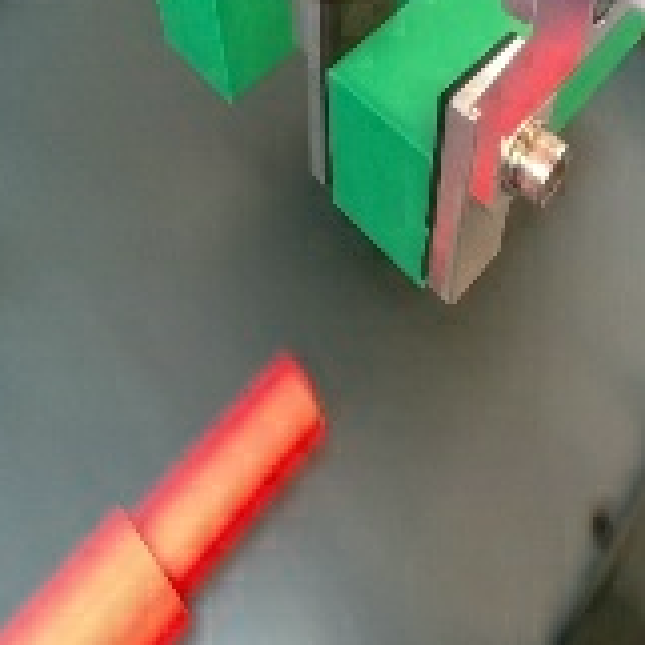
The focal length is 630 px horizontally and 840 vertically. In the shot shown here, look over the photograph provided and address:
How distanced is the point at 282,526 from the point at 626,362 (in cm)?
10.0

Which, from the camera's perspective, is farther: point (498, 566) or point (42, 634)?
point (498, 566)

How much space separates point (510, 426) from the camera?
0.535ft

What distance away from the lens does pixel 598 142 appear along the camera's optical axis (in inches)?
8.23

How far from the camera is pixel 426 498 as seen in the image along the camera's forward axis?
15.5 centimetres

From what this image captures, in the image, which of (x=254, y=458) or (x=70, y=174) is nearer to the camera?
(x=254, y=458)

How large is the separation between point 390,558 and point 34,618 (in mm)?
77

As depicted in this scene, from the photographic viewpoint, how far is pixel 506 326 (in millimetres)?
177

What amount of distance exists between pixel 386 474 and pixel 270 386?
34 millimetres

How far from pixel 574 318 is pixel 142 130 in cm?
15.0

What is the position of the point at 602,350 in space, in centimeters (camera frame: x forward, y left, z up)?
(17.2, -7.9, -0.6)

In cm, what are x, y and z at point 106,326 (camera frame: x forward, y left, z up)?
(18.3, 6.2, -0.1)

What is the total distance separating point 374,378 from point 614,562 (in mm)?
69

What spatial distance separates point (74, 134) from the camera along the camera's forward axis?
220 millimetres

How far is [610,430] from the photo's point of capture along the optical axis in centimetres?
16.1

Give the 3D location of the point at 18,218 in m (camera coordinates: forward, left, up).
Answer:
(0.204, 0.096, 0.025)

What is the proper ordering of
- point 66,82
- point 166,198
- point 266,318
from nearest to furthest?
point 266,318
point 166,198
point 66,82

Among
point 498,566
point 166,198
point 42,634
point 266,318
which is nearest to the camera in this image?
point 42,634

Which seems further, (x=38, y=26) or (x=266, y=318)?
(x=38, y=26)

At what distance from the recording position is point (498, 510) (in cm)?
15.3

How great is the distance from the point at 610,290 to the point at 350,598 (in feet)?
0.338

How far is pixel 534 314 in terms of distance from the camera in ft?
0.586

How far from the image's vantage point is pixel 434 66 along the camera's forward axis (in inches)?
5.66
